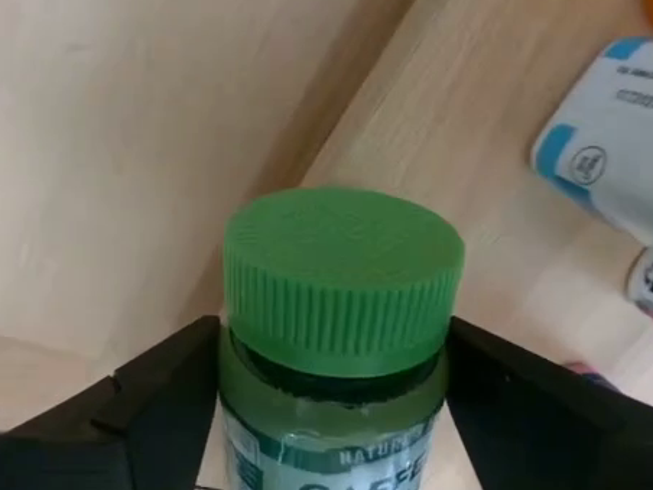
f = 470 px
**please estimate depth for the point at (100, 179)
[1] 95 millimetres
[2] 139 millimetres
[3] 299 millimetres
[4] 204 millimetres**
[2] 139 millimetres

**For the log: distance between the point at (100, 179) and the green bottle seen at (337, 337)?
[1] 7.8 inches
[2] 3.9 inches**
[2] 3.9 inches

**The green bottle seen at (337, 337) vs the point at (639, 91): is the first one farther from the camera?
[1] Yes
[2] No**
[2] No

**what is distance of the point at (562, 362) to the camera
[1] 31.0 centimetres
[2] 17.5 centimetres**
[2] 17.5 centimetres

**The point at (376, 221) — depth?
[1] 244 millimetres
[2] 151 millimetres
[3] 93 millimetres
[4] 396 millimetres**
[3] 93 millimetres

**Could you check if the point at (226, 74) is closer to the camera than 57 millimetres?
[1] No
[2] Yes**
[1] No

